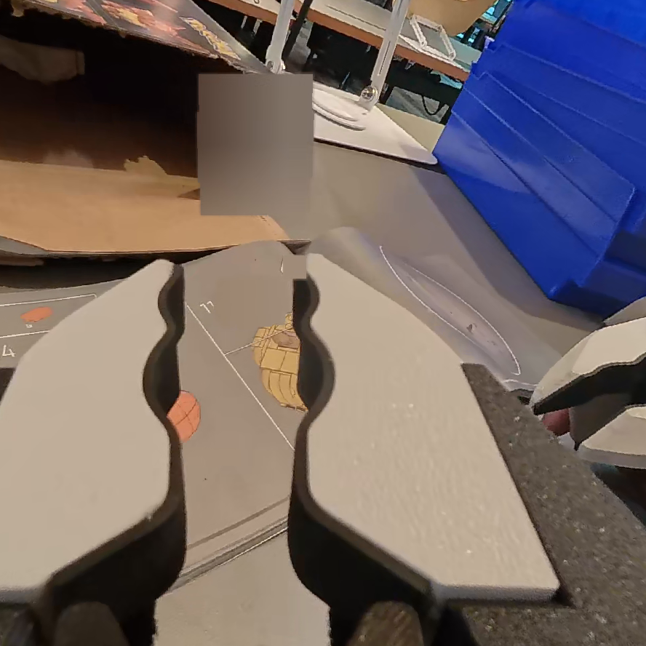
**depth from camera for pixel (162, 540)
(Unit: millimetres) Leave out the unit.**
70

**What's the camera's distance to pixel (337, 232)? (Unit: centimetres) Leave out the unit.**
33.2

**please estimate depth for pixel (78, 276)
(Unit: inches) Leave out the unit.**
9.8

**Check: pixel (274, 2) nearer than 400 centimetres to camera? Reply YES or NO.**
YES.

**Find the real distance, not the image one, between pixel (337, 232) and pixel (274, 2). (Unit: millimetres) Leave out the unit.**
1780

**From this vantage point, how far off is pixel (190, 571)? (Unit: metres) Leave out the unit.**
0.174

